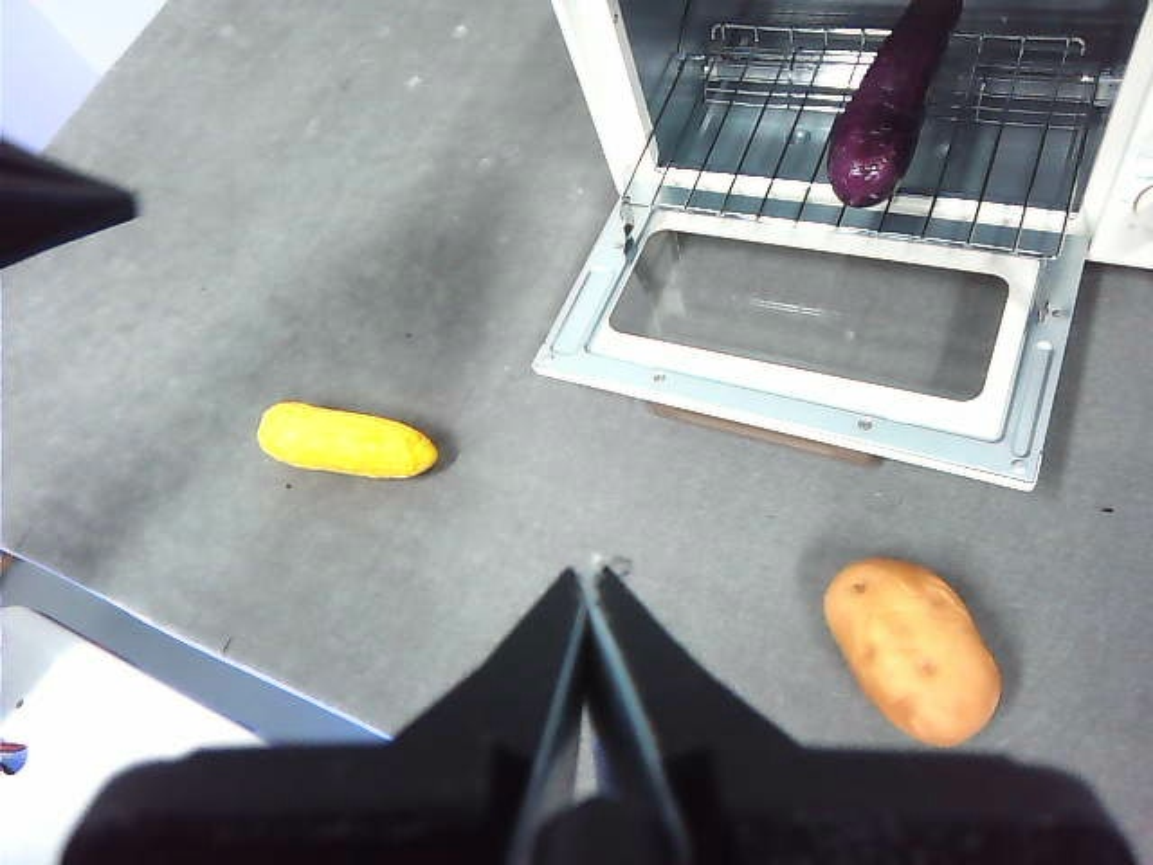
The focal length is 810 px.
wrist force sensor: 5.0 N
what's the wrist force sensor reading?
the wrist force sensor reads 5.0 N.
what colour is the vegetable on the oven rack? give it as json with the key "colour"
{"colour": "purple"}
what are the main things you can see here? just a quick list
toaster oven, eggplant, corn, potato, gripper
What depth does the camera see the oven at pixel [613, 74] at, in m? Return JSON.
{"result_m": 0.479}
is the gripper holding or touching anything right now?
no, the gripper is closed and isn't holding anything.
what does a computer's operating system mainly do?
manages hardware and runs programs
Find which of the brown potato at pixel [910, 649] and the yellow corn cob at pixel [346, 442] lies farther from the camera. Return JSON.
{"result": "yellow corn cob"}
